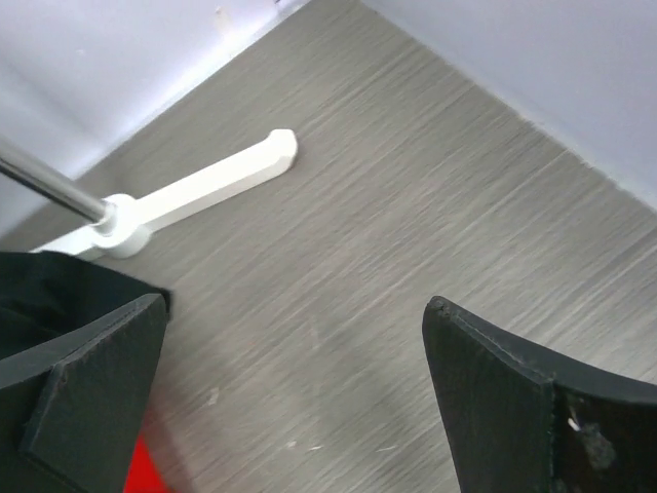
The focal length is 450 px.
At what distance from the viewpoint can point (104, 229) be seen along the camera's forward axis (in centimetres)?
39.0

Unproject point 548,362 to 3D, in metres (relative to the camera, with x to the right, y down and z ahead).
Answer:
(0.044, 0.023, 0.090)

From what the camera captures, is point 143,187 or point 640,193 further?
point 143,187

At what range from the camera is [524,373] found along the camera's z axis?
85 mm

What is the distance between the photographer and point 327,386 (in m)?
0.32

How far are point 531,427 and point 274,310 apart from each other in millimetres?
279

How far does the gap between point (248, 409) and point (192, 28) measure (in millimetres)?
397

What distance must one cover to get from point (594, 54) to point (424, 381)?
244 millimetres

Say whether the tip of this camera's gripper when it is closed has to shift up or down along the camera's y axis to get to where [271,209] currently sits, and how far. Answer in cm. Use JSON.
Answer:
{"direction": "up", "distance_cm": 5.3}

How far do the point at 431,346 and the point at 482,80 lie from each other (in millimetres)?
325

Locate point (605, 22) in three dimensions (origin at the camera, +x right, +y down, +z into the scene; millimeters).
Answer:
(170, -138, 284)

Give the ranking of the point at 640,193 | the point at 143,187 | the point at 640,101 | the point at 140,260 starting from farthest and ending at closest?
the point at 143,187, the point at 140,260, the point at 640,193, the point at 640,101

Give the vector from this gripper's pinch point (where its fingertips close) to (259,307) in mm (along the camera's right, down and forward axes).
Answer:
(-43, 29, 205)

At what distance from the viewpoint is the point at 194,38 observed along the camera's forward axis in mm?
480

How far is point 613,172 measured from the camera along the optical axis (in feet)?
1.08

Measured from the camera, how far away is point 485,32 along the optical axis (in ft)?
1.22

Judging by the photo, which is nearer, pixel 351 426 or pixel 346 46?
pixel 351 426

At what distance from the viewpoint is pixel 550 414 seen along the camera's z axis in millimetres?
77

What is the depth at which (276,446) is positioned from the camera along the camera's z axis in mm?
306

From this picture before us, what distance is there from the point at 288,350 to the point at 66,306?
0.647ft

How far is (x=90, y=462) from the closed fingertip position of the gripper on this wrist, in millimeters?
73

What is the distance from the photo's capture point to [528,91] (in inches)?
14.48

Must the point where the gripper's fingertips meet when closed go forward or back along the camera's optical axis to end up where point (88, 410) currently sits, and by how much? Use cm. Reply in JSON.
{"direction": "back", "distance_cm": 5.6}

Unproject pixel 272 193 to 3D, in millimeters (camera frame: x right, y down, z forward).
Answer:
(-51, -47, 397)

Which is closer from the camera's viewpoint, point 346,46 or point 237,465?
point 237,465

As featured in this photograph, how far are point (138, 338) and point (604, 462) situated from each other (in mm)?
110

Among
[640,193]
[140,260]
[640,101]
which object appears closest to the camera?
[640,101]
